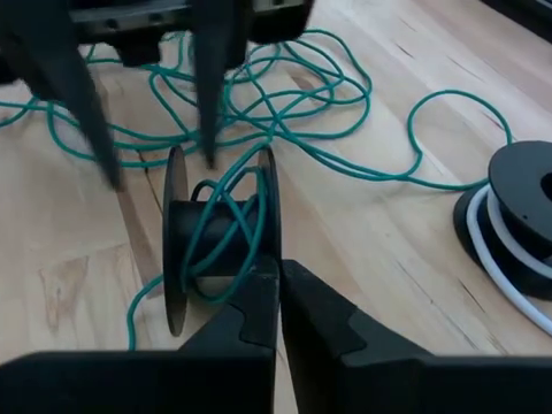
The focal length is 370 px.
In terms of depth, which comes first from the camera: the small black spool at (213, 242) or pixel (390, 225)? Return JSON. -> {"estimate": "small black spool at (213, 242)"}
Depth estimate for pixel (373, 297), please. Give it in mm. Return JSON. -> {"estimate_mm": 164}
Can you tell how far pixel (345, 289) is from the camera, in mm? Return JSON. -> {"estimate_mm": 165}
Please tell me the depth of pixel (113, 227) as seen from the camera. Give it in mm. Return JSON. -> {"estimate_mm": 170}
